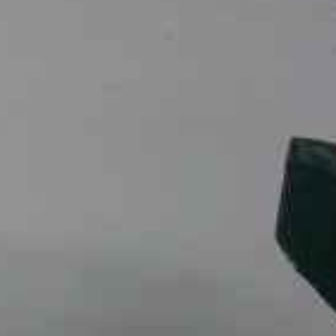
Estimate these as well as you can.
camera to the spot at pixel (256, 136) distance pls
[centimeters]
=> 25.5
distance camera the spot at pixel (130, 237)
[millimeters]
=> 215
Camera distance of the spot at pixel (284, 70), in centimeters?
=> 28.4
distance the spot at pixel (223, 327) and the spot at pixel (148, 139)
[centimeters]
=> 9.0
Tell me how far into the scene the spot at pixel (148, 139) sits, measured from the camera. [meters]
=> 0.248
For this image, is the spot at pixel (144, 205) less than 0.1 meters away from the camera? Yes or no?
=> no
